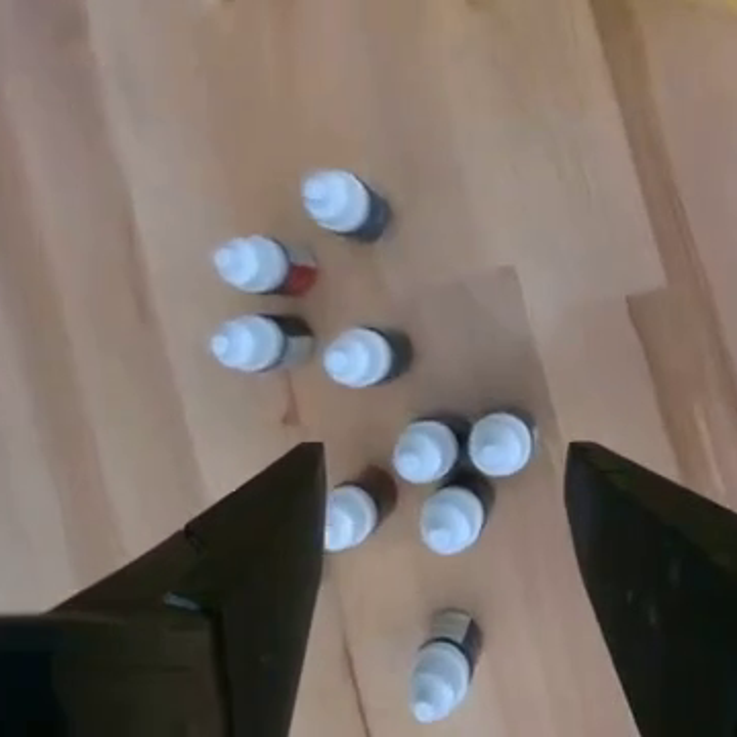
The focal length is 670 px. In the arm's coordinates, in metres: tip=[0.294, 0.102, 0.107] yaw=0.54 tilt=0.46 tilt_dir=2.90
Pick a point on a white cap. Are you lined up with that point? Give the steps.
White cap: at (502, 443)
Going straight down, the gripper lands at: (543, 407)
Offset right in the image ~ -0.007 m
Offset up in the image ~ -0.005 m
Image right, in the arm's axes = (cos(yaw), sin(yaw)) = (cos(0.54), sin(0.54)) = (0.858, 0.514)
Image up, in the arm's axes = (-sin(yaw), cos(yaw)) = (-0.514, 0.858)
Move = offset right * image right + offset up * image up = -0.007 * (0.858, 0.514) + (-0.005) * (-0.514, 0.858) = (-0.003, -0.008) m
Target = tip + move = (0.294, 0.102) + (-0.003, -0.008) = (0.291, 0.094) m
Length of the move = sqrt((-0.003)**2 + (-0.008)**2) = 0.009 m
Lined up (within 0.02 m)? 0.009 < 0.02, so yes
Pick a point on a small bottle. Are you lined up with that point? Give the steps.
Small bottle: at (261, 344)
Going straight down, the gripper lands at: (543, 407)
Offset right in the image ~ -0.081 m
Offset up in the image ~ 0.021 m
Image right, in the arm's axes = (cos(yaw), sin(yaw)) = (cos(0.54), sin(0.54)) = (0.858, 0.514)
Image up, in the arm's axes = (-sin(yaw), cos(yaw)) = (-0.514, 0.858)
Move = offset right * image right + offset up * image up = -0.081 * (0.858, 0.514) + 0.021 * (-0.514, 0.858) = (-0.080, -0.024) m
Target = tip + move = (0.294, 0.102) + (-0.080, -0.024) = (0.214, 0.078) m
Length of the move = sqrt((-0.080)**2 + (-0.024)**2) = 0.084 m
Lined up (within 0.02 m)? 0.084 >= 0.02, so no
